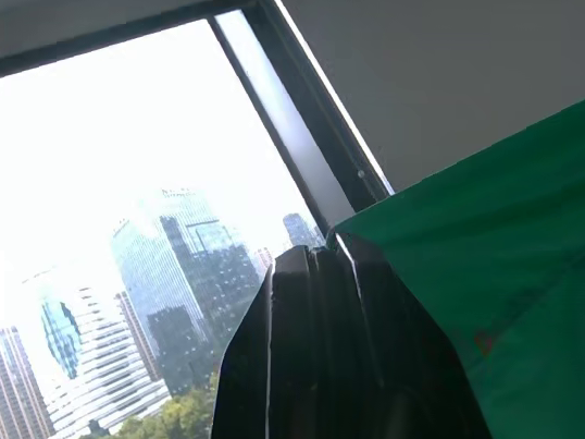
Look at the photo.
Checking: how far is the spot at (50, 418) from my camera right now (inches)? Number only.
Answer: 32.7
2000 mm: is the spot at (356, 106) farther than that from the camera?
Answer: no
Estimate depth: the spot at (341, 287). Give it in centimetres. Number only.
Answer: 7.7
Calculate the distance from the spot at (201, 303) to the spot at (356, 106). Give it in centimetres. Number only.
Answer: 55.9
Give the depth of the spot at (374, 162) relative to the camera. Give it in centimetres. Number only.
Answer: 95.7
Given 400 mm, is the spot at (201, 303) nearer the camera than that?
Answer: no
